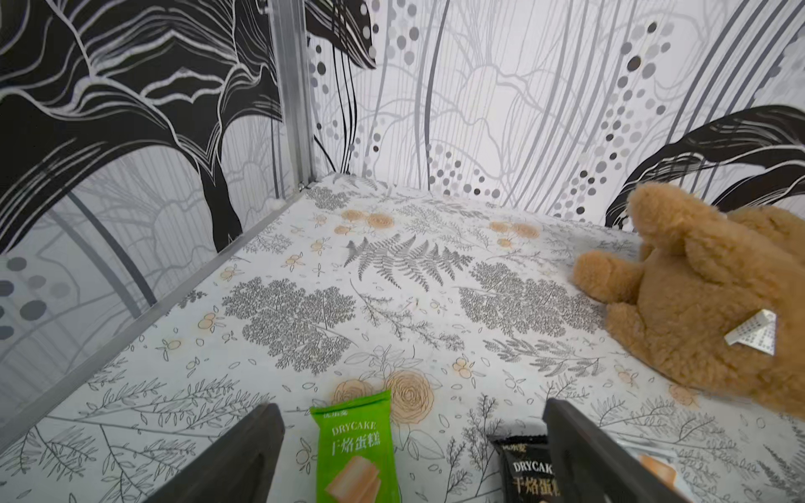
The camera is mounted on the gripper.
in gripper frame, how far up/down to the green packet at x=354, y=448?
down 8.9 centimeters

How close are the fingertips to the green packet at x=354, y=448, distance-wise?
10.3 centimeters

